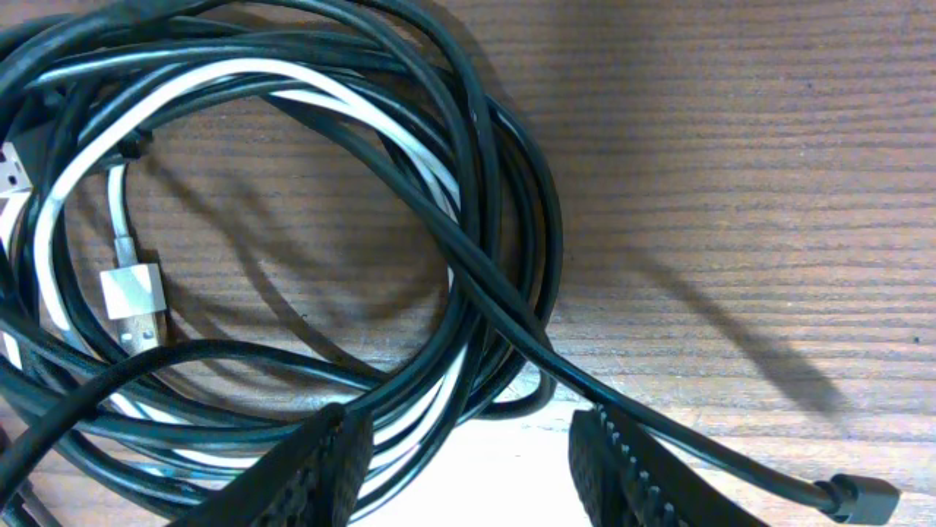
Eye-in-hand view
I'm aiming for the silver USB plug seen at <132, 293>: left or right from here? Use a full sentence.
Relative to my fingers, the silver USB plug seen at <132, 293> is on my left.
Please estimate how far the small plug seen at <857, 496> lies ahead of the gripper tips along its pointing axis. Use a full sentence.
The forward offset of the small plug seen at <857, 496> from the gripper's fingertips along the gripper's pointing direction is 16 millimeters.
Robot, how far forward along the approach axis is the silver USB plug seen at <132, 293> from your fingertips? Use a full sentence.
The axial distance from the jaws to the silver USB plug seen at <132, 293> is 42 millimeters.
The small plug seen at <857, 496> on the left side of the tool?
No
Identify whether the end effector should move up or down in the wrist image to point at the small plug seen at <857, 496>. Use a full sentence.
For the fingers to point right at the small plug seen at <857, 496>, the wrist-cam view says move down.
